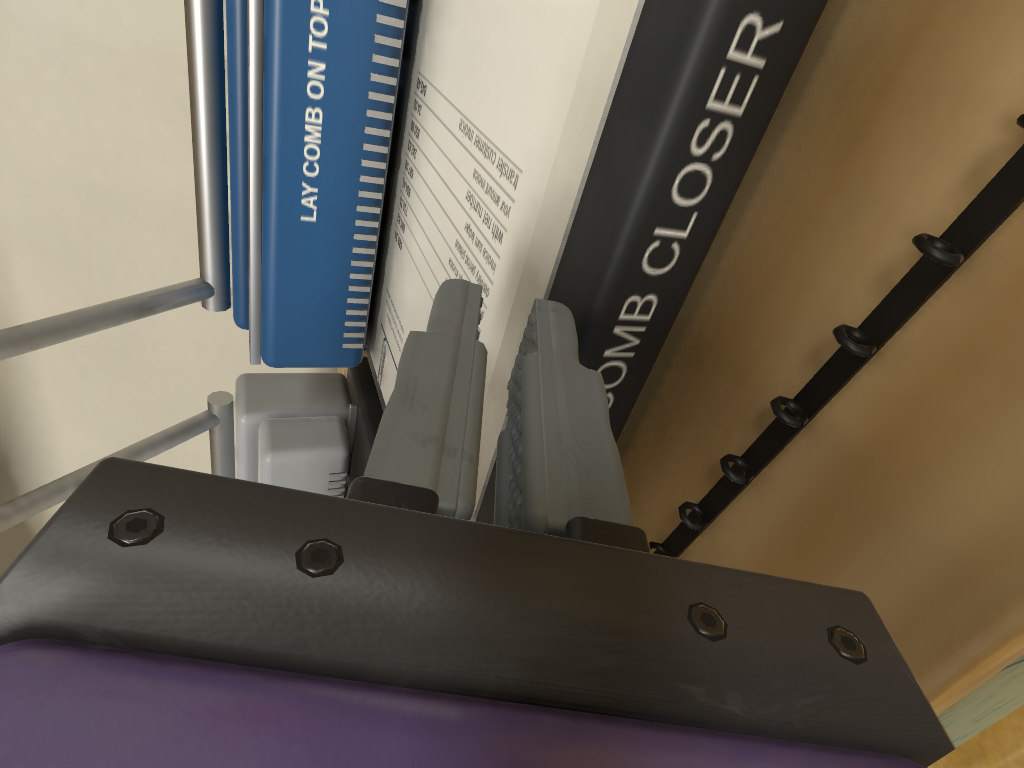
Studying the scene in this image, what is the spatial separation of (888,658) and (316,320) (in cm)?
32.2

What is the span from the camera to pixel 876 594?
0.385 ft

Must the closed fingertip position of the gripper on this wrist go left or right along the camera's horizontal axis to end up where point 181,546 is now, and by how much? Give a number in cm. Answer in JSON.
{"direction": "left", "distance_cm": 2.8}

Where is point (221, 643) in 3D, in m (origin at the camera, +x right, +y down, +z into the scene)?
(-0.025, 0.023, 0.050)

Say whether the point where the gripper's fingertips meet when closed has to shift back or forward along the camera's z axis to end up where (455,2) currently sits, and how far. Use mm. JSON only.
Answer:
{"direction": "forward", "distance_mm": 77}

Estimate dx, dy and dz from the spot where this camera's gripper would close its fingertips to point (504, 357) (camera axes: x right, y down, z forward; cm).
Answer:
(0.2, 0.4, 3.9)

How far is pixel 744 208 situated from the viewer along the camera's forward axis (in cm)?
14.6

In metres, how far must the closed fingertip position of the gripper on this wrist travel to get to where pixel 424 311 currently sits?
0.129

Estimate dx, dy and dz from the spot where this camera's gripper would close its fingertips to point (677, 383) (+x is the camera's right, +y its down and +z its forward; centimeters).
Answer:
(5.3, 1.2, 1.7)

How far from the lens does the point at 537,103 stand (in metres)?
0.169

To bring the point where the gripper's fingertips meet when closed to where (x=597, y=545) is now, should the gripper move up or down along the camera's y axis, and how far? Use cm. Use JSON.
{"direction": "down", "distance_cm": 3.2}

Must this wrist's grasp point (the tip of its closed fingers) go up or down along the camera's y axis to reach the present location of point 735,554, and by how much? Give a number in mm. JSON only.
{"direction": "down", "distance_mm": 57}

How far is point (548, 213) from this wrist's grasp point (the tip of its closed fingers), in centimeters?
4.0

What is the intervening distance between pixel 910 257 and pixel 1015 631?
0.068 metres

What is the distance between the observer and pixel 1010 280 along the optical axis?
9.6 centimetres

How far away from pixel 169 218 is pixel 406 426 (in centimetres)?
61.3

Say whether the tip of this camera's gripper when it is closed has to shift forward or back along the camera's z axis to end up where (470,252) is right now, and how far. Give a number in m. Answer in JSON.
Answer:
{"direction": "forward", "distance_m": 0.066}

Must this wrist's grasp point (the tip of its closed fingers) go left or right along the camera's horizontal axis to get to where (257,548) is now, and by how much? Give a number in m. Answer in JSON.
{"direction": "left", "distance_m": 0.022}

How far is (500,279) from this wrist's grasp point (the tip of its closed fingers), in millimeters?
47

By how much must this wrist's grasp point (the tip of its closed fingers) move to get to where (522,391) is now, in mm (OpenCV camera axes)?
(6, 14, -37)
